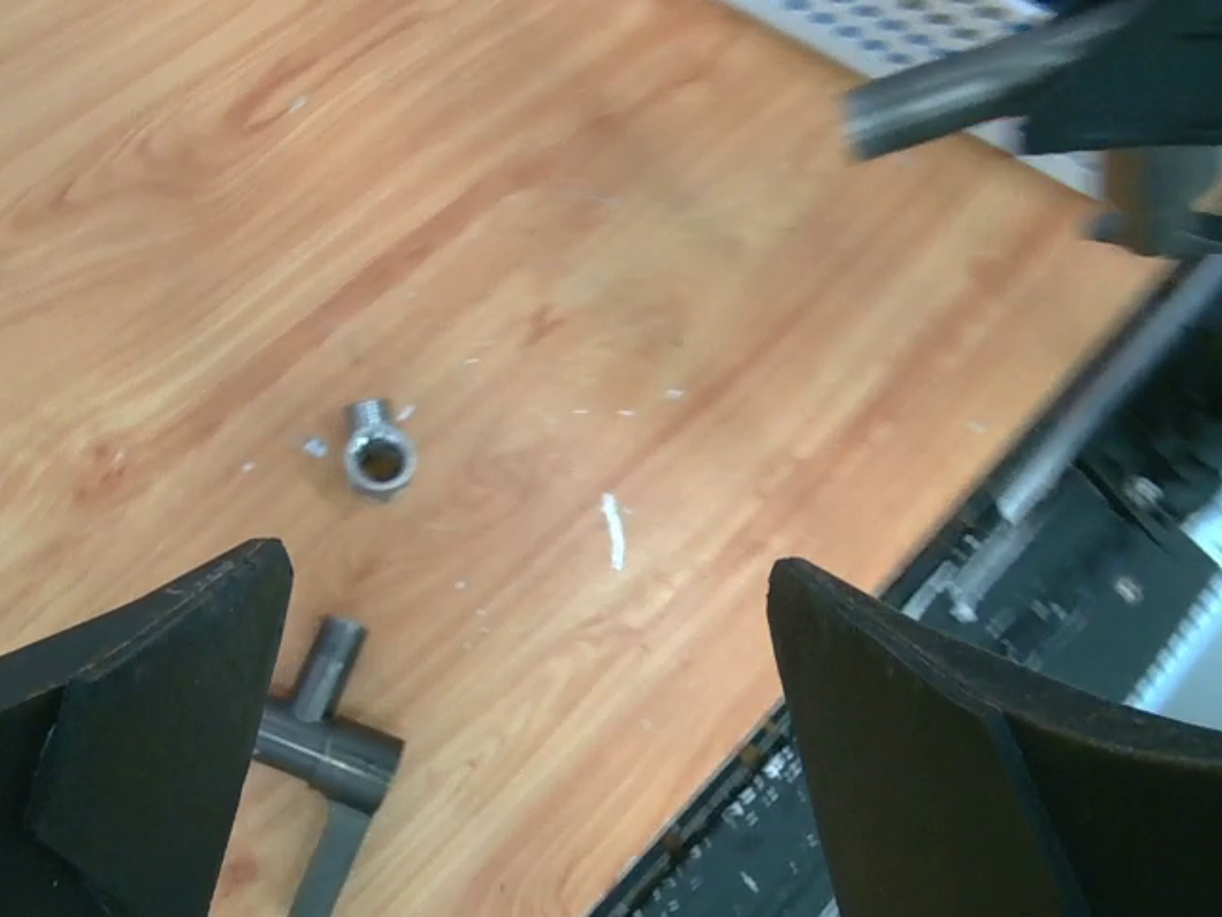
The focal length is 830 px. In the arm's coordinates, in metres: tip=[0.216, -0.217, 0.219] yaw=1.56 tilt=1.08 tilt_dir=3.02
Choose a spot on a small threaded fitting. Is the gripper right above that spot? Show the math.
Small threaded fitting: at (377, 457)
Where the gripper would land: (437, 603)
Gap right in the image ≈ -0.029 m
Gap up in the image ≈ 0.056 m
Image right, in the arm's axes = (cos(yaw), sin(yaw)) = (cos(1.56), sin(1.56)) = (0.011, 1.000)
Image up, in the arm's axes = (-sin(yaw), cos(yaw)) = (-1.000, 0.011)
Move = gap right · image right + gap up · image up = -0.029 · (0.011, 1.000) + 0.056 · (-1.000, 0.011) = (-0.056, -0.028) m
Goal = tip + move = (0.216, -0.217) + (-0.056, -0.028) = (0.160, -0.245) m
Distance to move = √((-0.056)² + (-0.028)²) = 0.063 m
Lined up (within 0.02 m)? 0.063 ≥ 0.02, so no
